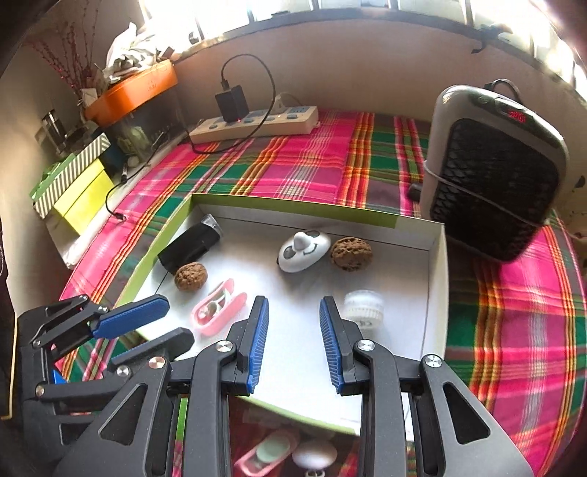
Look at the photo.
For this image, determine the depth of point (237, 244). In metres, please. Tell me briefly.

The z-distance from the camera to point (237, 244) is 0.211 m.

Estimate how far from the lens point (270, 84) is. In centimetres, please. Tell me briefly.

The depth of point (270, 84) is 38.4 cm.

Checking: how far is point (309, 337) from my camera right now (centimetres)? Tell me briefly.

The distance between the lens and point (309, 337) is 14.9 cm.

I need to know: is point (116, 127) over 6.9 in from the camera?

Yep.

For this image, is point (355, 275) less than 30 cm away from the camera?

Yep.

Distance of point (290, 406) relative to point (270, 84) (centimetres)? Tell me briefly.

The distance of point (270, 84) from point (290, 406) is about 51.5 cm.

